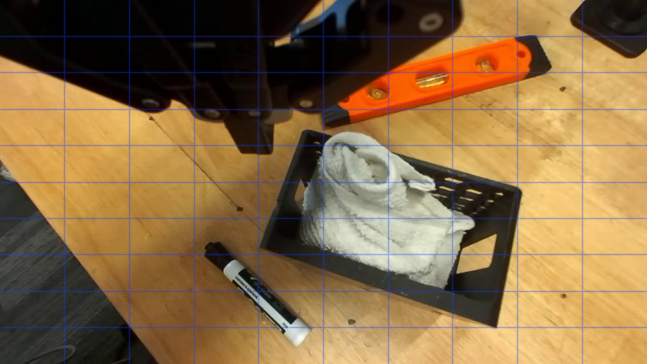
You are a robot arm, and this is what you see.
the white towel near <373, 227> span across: 62 mm.
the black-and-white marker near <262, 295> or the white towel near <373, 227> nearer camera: The white towel.
